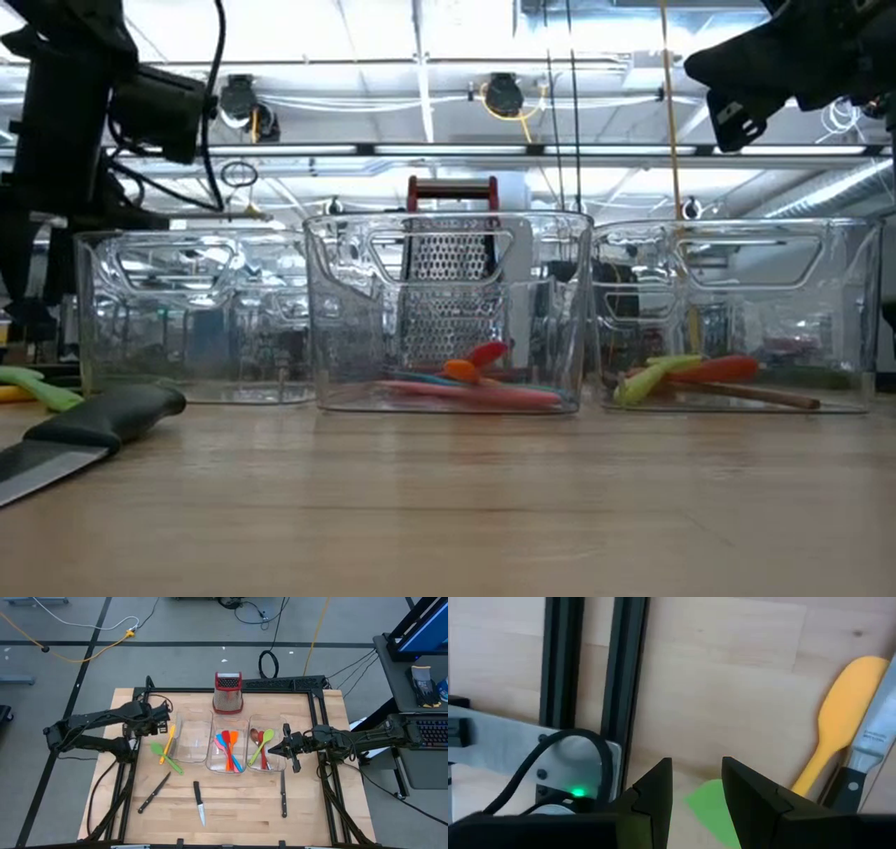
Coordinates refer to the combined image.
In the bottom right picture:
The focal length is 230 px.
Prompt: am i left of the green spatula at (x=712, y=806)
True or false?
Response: True.

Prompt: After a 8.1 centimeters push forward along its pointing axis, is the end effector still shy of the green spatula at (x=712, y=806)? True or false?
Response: False.

